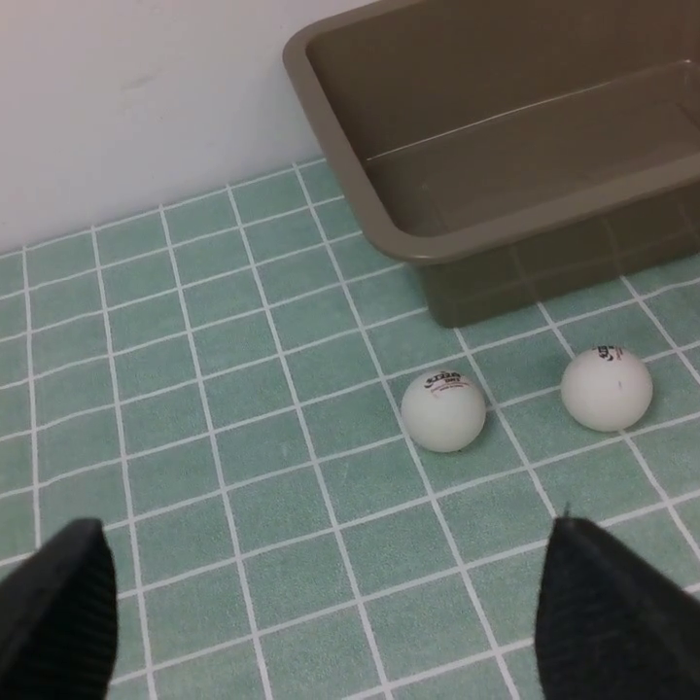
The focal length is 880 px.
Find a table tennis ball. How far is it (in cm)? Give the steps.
Position in the image: (608, 382)
Edge pixels: (607, 346), (607, 431)
Apparent span = 431 - 346 = 85 px
Physical span ~ 3.9 cm
Depth = focal length * physical span / apparent span = 880 * 3.9 / 85 = 40.4 cm
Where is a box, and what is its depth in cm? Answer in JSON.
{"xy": [539, 176], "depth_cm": 54.8}
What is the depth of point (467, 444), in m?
0.417
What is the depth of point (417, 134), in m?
0.587
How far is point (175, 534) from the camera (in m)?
0.429
